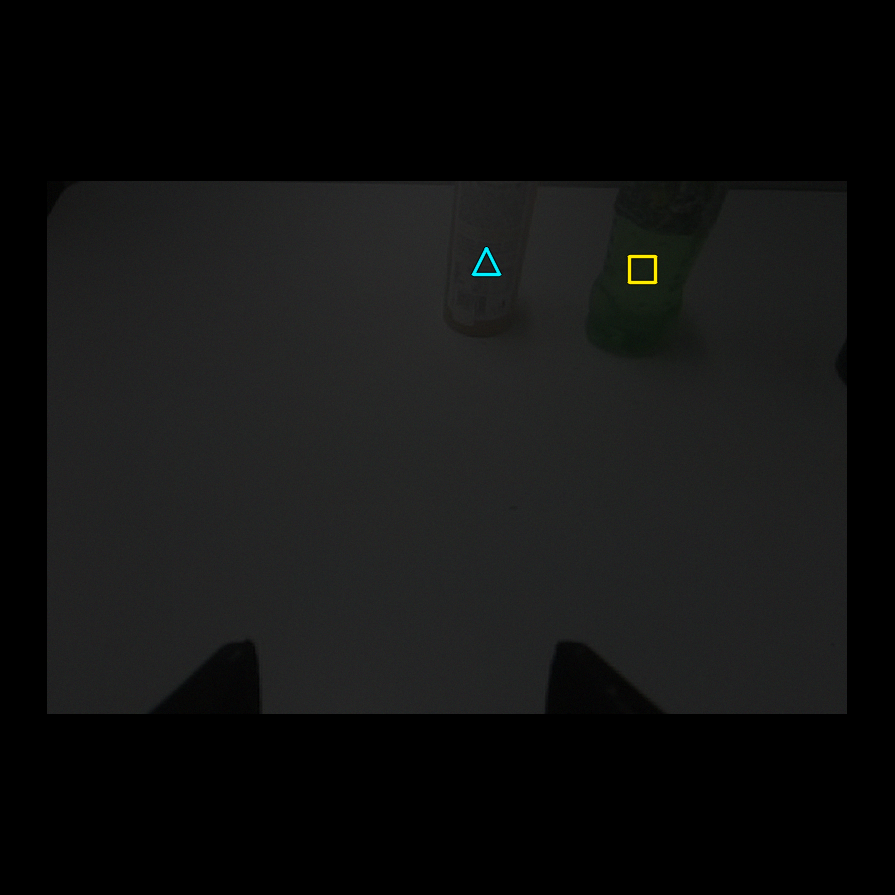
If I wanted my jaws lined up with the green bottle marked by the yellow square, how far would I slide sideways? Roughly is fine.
Estimate: 156 mm to the right.
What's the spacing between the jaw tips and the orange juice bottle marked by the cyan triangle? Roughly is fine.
Looks like 402 mm.
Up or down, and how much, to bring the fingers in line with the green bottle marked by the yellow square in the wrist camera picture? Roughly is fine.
Target offset 55 mm up.
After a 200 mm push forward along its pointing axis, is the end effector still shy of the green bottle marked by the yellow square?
yes
